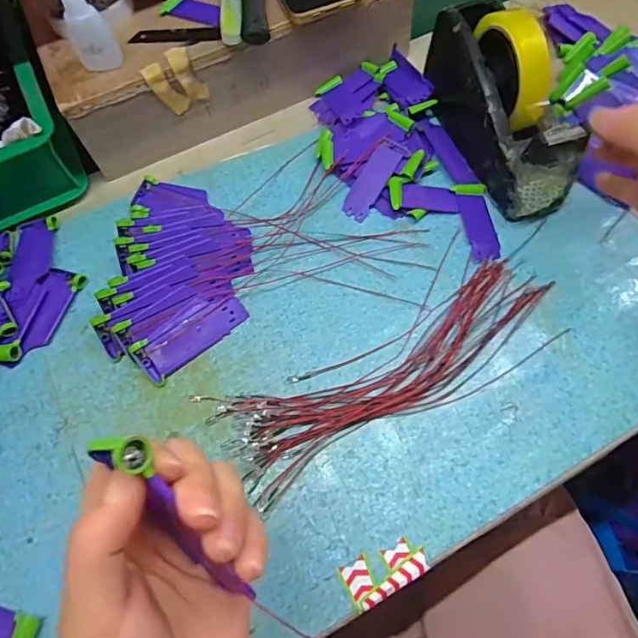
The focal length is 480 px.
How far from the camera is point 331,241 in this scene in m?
0.42

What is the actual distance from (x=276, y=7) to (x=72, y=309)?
0.33 m

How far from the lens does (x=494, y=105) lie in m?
0.39

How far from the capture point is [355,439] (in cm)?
35.5

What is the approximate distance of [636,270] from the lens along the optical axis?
39.4cm

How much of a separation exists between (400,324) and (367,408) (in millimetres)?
74

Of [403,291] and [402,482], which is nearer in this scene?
[402,482]

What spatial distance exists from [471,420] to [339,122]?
11.88 inches

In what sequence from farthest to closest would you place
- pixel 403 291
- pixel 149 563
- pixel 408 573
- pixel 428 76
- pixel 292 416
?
pixel 428 76
pixel 403 291
pixel 292 416
pixel 408 573
pixel 149 563

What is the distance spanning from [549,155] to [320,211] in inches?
7.61

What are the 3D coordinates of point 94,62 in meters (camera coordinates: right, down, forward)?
(-0.189, -0.218, 0.393)

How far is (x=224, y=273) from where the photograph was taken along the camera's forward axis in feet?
1.32

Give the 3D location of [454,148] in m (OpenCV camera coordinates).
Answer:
(0.132, -0.165, 0.452)

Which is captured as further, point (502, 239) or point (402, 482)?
point (502, 239)

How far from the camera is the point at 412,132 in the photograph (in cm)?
45.4

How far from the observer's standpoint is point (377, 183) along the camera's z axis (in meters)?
0.43

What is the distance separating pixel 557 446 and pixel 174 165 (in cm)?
41.2

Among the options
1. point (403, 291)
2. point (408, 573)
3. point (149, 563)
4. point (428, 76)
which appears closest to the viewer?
point (149, 563)

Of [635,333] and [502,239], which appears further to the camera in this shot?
[502,239]

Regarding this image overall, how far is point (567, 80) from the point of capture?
0.43 metres

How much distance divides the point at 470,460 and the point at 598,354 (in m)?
0.13

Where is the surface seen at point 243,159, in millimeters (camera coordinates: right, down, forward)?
(-75, -162, 474)

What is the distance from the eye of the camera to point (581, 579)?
1.417 feet
